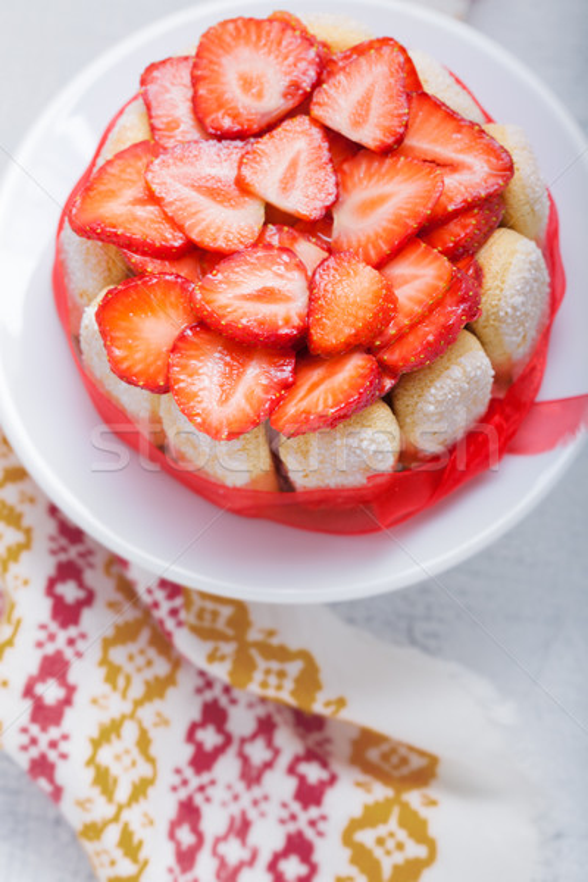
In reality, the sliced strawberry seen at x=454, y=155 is 3 cm wide.
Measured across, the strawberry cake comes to 16 cm.
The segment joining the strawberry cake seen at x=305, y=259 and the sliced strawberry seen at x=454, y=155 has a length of 6 cm.
